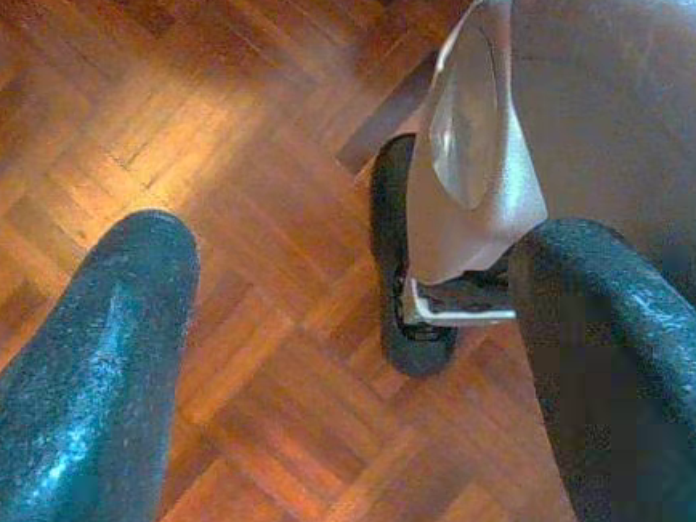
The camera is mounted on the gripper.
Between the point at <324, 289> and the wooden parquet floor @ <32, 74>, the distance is 315 mm.
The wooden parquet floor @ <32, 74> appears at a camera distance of 536 mm.
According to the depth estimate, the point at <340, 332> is 572 mm from the camera.
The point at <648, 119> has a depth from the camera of 109 mm.
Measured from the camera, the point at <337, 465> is 581 mm away.
